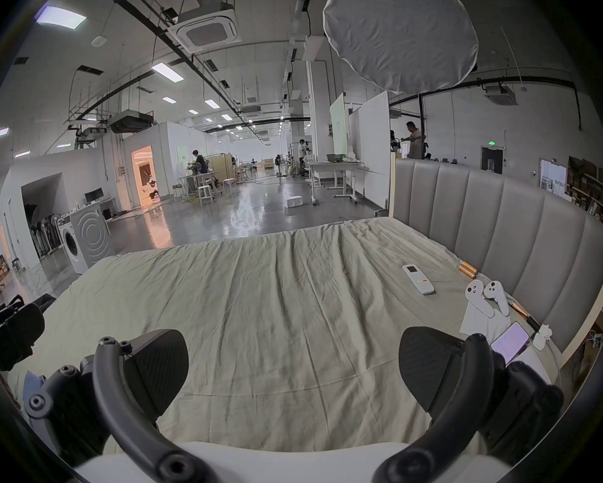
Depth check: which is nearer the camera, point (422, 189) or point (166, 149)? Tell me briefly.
Point (422, 189).

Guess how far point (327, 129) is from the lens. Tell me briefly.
Somewhere near 5.07 meters.

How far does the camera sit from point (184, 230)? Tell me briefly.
Roughly 2.77 meters from the viewpoint.

